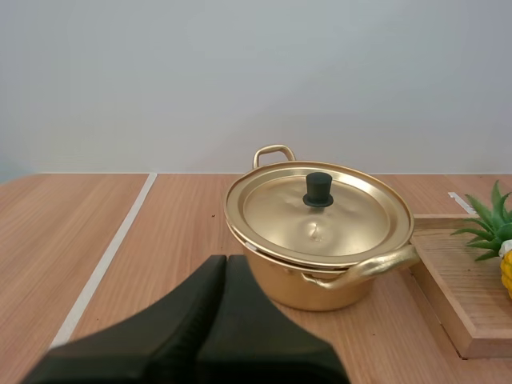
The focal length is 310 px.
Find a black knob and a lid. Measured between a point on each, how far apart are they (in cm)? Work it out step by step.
Black knob: at (318, 182), depth ≈ 27.1 cm
Lid: at (321, 215), depth ≈ 26.9 cm
Difference across the image ≈ 2.9 cm
Depth difference = 27.1 - 26.9 = 0.2 cm
Distance = sqrt(difference across the image^2 + depth difference^2) = sqrt(2.9^2 + 0.2^2) = 2.9 cm
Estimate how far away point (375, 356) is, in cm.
23.7
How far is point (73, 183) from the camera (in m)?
0.461
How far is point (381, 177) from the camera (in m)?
0.494
